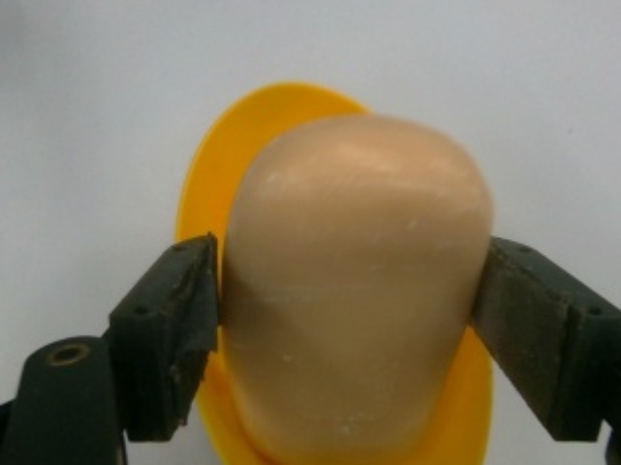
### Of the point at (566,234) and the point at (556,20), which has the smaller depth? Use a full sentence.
For the point at (566,234) versus the point at (556,20), closer to the camera is the point at (566,234).

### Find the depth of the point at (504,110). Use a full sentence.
The estimated depth of the point at (504,110) from the camera is 7.7 in.

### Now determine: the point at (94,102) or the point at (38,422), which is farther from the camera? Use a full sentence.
Between the point at (94,102) and the point at (38,422), the greater distance from the camera belongs to the point at (94,102).

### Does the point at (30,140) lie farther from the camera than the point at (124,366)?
Yes.

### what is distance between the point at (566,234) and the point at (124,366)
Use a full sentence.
Going straight from the point at (566,234) to the point at (124,366) covers 6.8 in.

